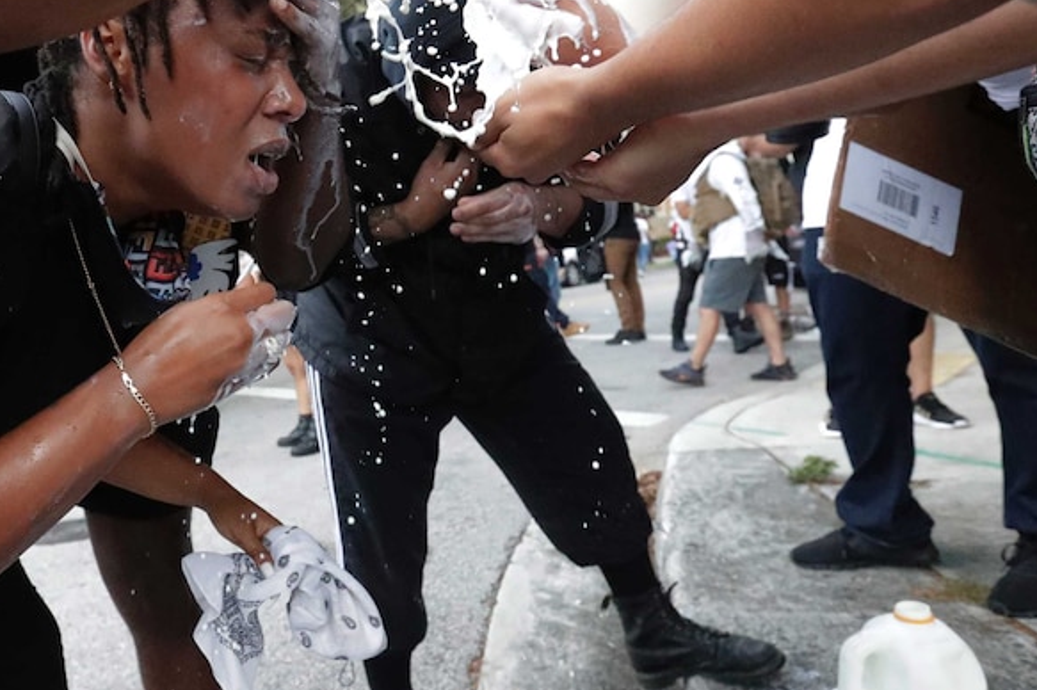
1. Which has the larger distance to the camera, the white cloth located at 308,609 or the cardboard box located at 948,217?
the cardboard box
